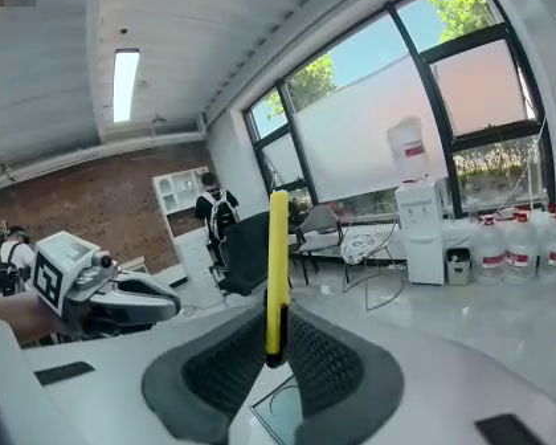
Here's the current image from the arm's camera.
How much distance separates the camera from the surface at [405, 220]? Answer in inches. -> 62.0
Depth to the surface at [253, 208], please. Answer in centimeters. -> 385.8
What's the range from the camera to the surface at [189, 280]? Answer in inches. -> 139.1
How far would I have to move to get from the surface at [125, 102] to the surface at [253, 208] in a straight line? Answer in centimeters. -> 272.2
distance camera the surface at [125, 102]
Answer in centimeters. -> 179.2
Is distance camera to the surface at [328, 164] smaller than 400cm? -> yes
